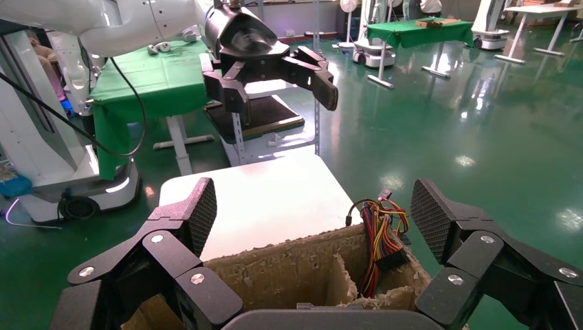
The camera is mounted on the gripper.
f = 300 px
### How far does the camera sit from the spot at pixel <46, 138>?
161.9 cm.

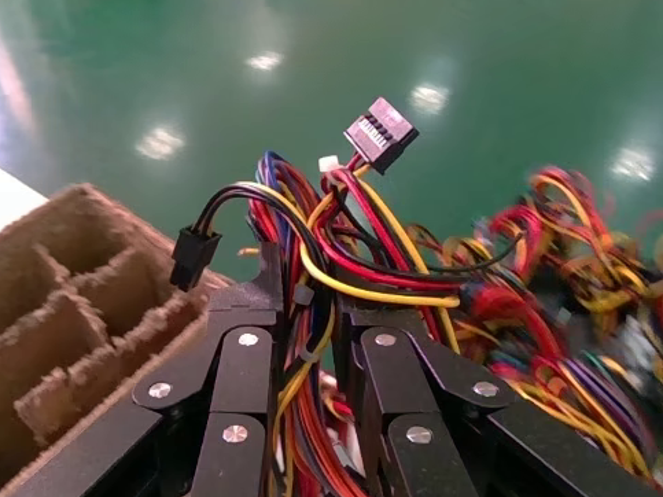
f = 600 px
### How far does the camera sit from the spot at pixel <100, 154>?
226.9 cm.

